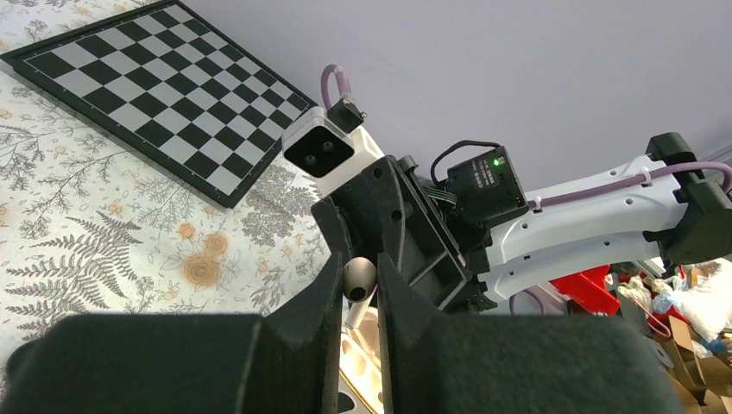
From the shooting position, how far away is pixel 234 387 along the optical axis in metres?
0.032

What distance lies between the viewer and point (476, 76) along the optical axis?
0.637 meters

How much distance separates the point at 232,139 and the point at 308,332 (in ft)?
1.767

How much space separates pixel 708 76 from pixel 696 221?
1.226 ft

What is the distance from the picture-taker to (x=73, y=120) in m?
0.460

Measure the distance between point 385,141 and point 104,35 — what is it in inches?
19.28

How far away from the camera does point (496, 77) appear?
24.75 inches

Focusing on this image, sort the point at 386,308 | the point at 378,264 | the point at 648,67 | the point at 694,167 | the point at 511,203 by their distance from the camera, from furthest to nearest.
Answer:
1. the point at 648,67
2. the point at 694,167
3. the point at 511,203
4. the point at 378,264
5. the point at 386,308

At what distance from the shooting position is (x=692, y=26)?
52.0 centimetres

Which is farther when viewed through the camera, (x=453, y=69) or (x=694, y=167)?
(x=453, y=69)

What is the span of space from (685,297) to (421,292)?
11.997ft

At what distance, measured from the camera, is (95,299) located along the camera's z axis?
37.6 centimetres

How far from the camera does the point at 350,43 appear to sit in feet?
2.158

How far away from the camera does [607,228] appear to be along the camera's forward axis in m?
0.376

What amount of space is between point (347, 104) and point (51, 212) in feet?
1.179

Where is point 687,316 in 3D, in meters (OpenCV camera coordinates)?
(2.445, 0.805, 2.807)

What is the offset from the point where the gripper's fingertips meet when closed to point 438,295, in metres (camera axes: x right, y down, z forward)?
(0.048, 0.037, 0.095)

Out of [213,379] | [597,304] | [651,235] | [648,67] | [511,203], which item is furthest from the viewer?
[597,304]

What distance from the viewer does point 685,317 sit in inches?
110.71

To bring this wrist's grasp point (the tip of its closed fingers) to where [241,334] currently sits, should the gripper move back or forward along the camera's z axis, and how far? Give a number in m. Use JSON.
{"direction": "back", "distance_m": 0.116}

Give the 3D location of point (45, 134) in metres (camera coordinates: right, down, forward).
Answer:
(-0.381, -0.091, 0.433)

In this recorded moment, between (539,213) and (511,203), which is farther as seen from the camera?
(539,213)

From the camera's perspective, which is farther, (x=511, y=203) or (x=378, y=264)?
(x=511, y=203)

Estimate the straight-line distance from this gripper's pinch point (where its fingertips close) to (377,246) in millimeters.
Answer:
116

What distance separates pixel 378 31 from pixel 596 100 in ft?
1.254

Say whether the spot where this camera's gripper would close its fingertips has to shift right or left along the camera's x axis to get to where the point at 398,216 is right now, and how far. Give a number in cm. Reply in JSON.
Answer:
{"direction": "right", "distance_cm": 2.2}

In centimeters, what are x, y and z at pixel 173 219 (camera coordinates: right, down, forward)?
(-24.5, 1.1, 46.4)
